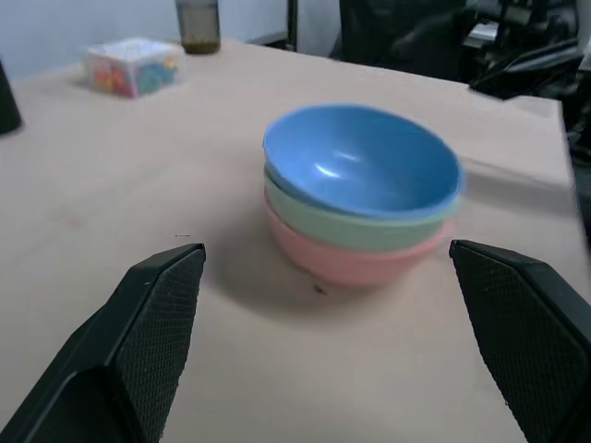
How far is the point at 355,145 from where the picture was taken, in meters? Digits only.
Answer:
0.307
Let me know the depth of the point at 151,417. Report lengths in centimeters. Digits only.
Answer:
6.6
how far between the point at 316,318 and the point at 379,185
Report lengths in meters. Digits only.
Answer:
0.123
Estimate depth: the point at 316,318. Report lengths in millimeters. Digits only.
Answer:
242
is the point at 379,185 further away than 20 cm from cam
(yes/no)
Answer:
Yes.
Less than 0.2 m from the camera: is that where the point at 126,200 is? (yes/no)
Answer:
No.
